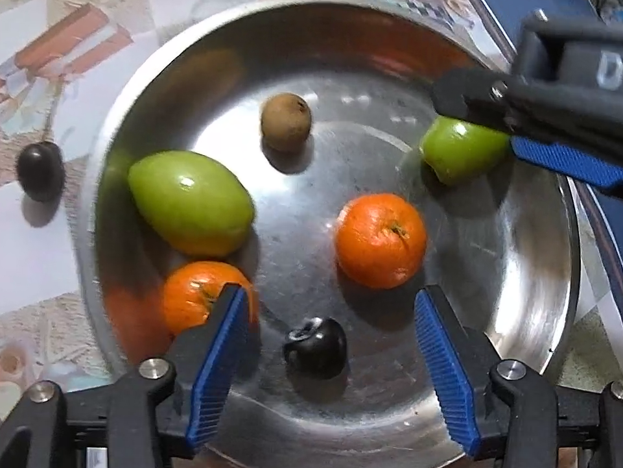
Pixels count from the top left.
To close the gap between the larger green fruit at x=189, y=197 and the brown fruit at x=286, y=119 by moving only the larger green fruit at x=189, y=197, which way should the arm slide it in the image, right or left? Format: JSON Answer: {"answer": "right"}
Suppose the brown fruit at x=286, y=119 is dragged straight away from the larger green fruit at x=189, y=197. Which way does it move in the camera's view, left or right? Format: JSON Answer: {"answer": "right"}
